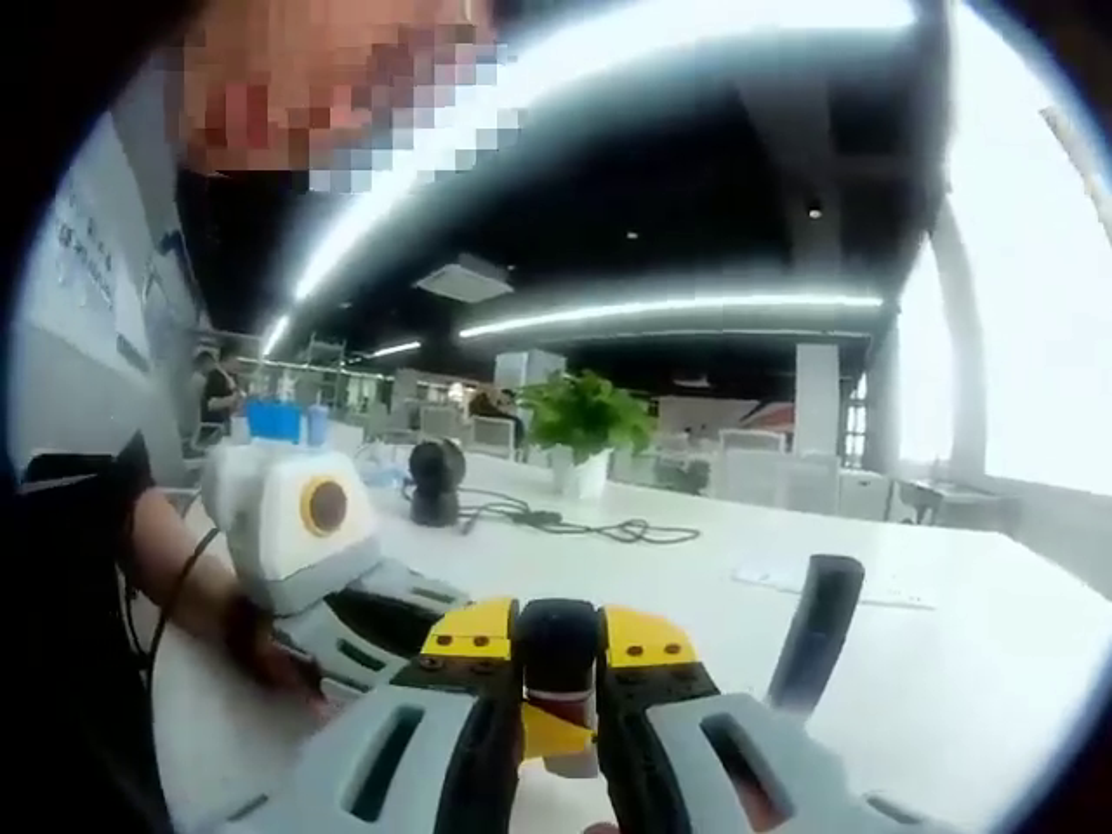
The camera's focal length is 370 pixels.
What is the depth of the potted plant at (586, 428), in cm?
90.3
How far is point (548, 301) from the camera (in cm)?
434.0
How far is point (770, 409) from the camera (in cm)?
445.4
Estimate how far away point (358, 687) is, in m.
0.093
